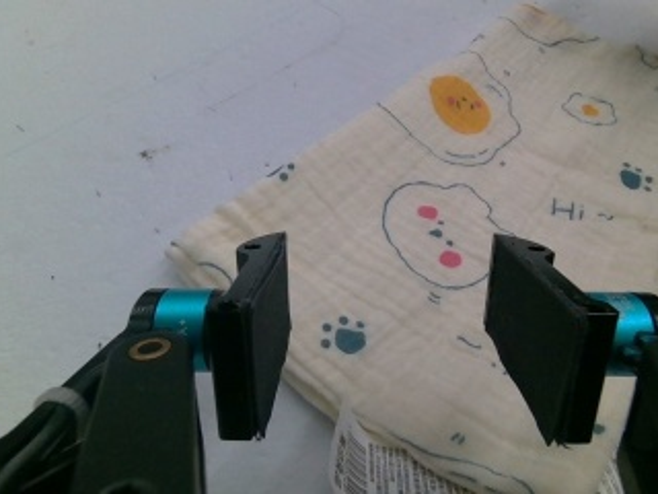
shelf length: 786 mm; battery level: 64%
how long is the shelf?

786 mm

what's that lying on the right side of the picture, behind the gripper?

it's a cream-colored cloth with little cartoon drawings on it.

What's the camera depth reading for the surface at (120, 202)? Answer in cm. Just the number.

17.8

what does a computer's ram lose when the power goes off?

the data stored in it

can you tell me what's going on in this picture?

a black gripper with two flat jaws is open over a folded, patterned fabric on a pale surface.

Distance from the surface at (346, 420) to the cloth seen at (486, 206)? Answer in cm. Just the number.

11.2

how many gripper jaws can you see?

two

